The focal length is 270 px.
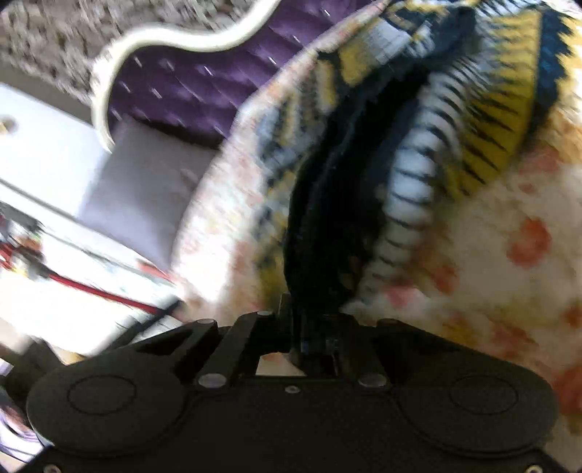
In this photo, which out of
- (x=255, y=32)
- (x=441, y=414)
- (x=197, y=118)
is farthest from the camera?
(x=197, y=118)

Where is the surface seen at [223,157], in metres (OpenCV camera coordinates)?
(-0.168, -0.200, 0.611)

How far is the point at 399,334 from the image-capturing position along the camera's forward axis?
7.5 cm

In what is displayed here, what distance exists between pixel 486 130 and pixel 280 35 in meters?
0.508

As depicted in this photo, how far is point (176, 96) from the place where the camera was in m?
0.640

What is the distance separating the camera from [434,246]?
0.446 feet

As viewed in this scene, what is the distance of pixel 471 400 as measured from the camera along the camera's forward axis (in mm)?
42

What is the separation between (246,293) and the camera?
1.034ft

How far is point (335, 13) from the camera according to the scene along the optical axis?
0.352 m

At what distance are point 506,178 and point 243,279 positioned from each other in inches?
11.56

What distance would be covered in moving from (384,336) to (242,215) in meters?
0.334

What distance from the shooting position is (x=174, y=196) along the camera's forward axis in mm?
639

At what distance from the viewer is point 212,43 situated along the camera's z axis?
52.3cm

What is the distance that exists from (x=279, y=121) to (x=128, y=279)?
3.355ft

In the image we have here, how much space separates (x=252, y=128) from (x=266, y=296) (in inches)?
15.33

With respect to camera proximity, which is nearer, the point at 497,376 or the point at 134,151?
the point at 497,376

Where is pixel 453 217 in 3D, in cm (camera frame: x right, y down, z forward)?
(8.8, -1.3, 13.1)

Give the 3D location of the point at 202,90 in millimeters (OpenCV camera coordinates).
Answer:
(-249, -410, 626)

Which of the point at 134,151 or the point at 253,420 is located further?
the point at 134,151

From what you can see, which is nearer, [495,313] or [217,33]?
[495,313]

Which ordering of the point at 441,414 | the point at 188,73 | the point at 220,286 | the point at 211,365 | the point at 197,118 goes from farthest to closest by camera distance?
the point at 197,118 > the point at 188,73 > the point at 220,286 > the point at 211,365 > the point at 441,414

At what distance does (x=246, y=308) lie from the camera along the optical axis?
0.308m

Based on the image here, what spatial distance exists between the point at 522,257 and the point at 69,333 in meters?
1.545
